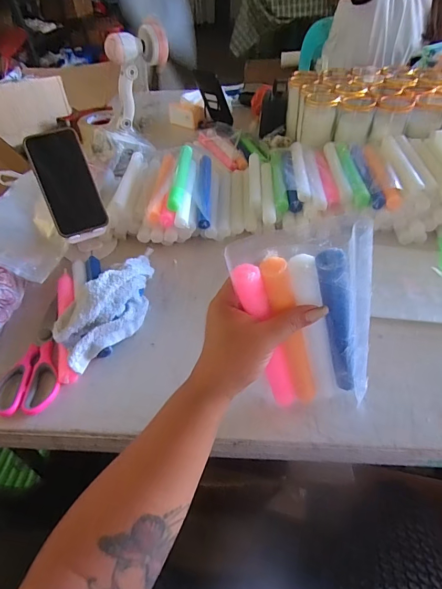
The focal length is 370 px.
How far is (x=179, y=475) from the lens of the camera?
0.986ft

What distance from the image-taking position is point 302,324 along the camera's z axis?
0.312 meters

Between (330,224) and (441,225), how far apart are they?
18.2 cm

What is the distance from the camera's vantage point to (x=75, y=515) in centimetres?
29.2

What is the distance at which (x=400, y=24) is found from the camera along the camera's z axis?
1.250m

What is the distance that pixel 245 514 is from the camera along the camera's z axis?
3.050 ft

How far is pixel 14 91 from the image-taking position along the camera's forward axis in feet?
3.839

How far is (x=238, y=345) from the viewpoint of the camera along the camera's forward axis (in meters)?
0.308

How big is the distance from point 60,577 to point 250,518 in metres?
0.772

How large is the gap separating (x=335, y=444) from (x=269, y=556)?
2.164 feet

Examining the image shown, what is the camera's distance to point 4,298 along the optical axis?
53.5 cm

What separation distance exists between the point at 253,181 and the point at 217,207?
0.290 feet

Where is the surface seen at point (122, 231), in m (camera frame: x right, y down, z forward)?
(-0.178, -0.114, 0.666)

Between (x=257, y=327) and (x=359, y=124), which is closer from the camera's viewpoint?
(x=257, y=327)

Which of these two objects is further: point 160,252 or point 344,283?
point 160,252

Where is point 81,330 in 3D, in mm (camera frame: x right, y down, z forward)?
(-184, 48, 487)

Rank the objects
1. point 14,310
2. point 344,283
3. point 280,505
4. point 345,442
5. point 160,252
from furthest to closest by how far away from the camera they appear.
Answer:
point 280,505 → point 160,252 → point 14,310 → point 345,442 → point 344,283

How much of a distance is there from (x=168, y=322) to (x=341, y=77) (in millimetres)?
759

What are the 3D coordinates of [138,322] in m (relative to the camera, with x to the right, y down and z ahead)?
(-0.116, 0.040, 0.523)

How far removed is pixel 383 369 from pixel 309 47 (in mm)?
1696

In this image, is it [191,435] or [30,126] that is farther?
[30,126]

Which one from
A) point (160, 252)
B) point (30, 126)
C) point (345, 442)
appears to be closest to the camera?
point (345, 442)

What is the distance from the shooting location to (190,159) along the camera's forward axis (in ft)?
2.375
